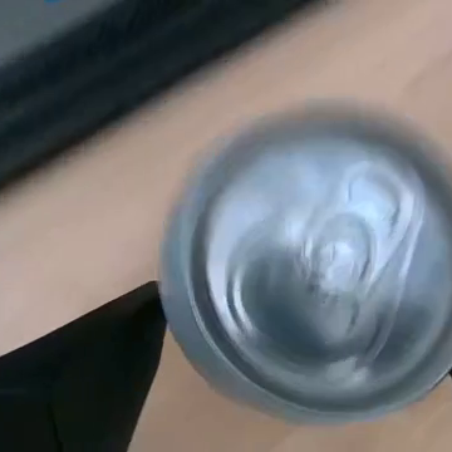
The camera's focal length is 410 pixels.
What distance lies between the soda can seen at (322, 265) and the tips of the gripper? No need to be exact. Roughly 4 cm.
